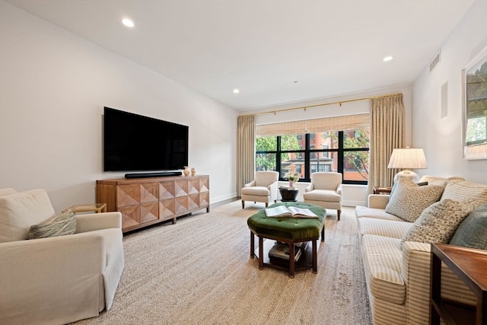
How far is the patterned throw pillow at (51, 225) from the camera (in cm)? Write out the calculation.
Edges: (29, 230), (76, 223)
Physical size: about 35.6 cm
Apparent size = sqrt((76 - 29)^2 + (230 - 223)^2) = 48 px
Focal length: about 200 px
Distance = focal length * physical size / apparent size = 200 * 35.6 / 48 = 148.3 cm
